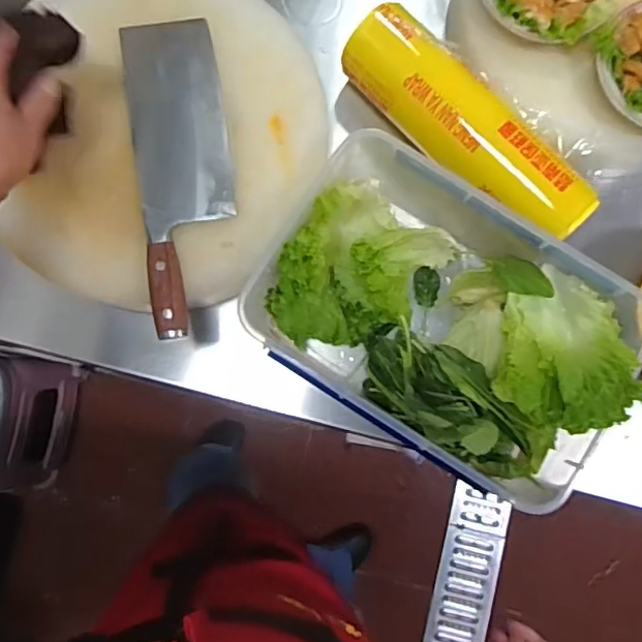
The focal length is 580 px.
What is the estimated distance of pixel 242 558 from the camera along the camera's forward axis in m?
0.508

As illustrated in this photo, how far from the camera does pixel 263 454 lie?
1259 millimetres

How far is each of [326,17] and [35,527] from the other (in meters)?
1.046

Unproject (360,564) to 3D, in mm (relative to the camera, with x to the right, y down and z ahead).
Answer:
(87, 536, 1264)

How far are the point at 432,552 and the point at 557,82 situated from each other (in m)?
1.025

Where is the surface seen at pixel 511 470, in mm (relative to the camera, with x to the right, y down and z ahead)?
(187, 147, 564)

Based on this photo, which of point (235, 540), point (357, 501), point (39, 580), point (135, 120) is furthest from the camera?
point (357, 501)

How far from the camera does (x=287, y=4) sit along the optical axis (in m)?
0.686

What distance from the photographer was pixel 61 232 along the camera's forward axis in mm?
559

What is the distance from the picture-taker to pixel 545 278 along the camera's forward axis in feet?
1.893

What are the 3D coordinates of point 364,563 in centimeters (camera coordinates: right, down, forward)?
(9.6, 53.6, 126.9)

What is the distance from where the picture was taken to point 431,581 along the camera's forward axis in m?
1.261

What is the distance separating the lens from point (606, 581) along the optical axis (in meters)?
1.308

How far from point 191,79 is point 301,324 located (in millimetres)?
276

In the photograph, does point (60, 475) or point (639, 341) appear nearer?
point (639, 341)

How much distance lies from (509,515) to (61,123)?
1.188 m

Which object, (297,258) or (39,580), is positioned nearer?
(297,258)

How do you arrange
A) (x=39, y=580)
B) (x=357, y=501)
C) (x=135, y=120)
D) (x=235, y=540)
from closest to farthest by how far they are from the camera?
(x=235, y=540)
(x=135, y=120)
(x=39, y=580)
(x=357, y=501)

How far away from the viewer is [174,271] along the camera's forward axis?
547 mm

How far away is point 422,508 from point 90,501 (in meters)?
0.712

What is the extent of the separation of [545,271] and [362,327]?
19.6 centimetres

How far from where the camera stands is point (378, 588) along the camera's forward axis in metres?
1.253
